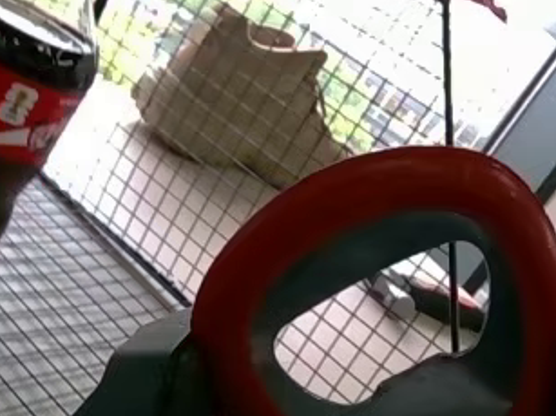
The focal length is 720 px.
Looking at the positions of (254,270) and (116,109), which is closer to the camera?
(254,270)

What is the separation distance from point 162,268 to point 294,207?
0.345m

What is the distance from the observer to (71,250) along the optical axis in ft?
1.253

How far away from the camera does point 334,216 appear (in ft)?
0.259

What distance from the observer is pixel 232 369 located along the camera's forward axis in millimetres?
85

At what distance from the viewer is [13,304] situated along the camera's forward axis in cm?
31.0

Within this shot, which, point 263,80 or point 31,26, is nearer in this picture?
point 31,26

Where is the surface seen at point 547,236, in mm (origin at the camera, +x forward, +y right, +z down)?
(82, 31, 3)

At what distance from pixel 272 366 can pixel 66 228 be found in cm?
33.5

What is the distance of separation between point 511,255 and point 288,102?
58.4 cm

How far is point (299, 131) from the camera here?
2.250ft

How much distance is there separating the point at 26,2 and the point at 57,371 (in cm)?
13.8

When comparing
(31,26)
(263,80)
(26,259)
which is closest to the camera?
(31,26)

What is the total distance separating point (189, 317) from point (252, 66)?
0.541m

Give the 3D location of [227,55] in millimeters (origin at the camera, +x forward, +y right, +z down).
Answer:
(611, -41, -126)

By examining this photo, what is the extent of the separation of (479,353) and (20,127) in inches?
8.41

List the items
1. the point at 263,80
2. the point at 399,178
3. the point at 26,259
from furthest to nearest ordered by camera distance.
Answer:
the point at 263,80 → the point at 26,259 → the point at 399,178

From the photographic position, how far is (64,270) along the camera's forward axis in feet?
1.184

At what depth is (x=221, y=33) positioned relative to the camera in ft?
2.008

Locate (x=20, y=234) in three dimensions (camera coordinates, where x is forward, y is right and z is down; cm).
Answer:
(36.7, -12.8, 1.4)

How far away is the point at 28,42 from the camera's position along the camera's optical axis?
255mm

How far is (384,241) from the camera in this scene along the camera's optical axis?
0.269ft

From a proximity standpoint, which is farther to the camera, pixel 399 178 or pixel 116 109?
pixel 116 109
